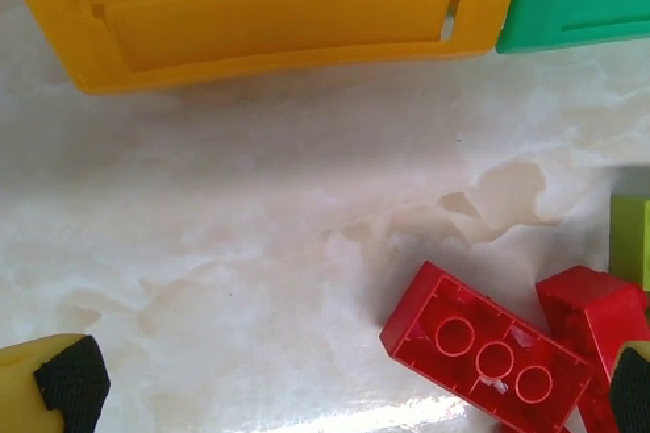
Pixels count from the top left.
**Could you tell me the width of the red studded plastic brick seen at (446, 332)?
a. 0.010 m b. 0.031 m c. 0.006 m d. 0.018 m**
b.

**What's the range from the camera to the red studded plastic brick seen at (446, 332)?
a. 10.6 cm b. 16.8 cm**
b.

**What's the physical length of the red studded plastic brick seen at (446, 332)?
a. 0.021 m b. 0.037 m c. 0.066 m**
c.

